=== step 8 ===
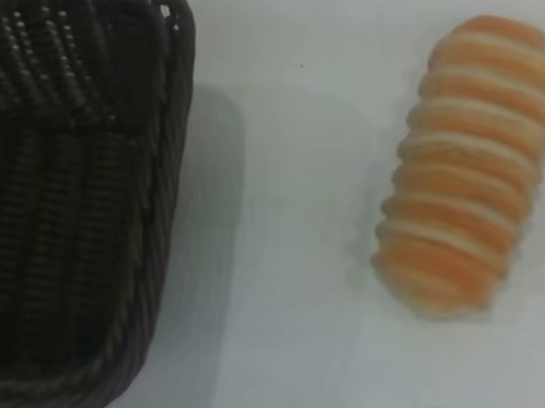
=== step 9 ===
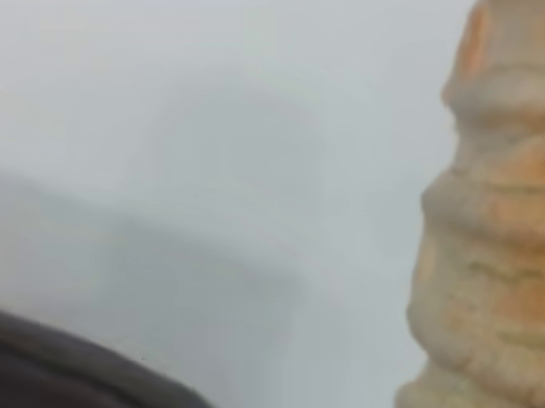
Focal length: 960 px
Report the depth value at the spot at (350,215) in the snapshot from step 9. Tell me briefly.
Close to 36.4 centimeters.

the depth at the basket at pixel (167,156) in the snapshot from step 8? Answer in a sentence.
It's roughly 38.1 centimeters from the lens.

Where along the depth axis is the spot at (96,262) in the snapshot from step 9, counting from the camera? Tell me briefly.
Looks like 36.9 centimeters.

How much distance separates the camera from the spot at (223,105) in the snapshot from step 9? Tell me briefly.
Roughly 39.0 centimeters.

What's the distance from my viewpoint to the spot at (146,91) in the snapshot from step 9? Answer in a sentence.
It's 39.7 centimeters away.

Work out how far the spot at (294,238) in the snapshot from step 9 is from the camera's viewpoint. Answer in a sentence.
I'd estimate 36.3 centimeters.

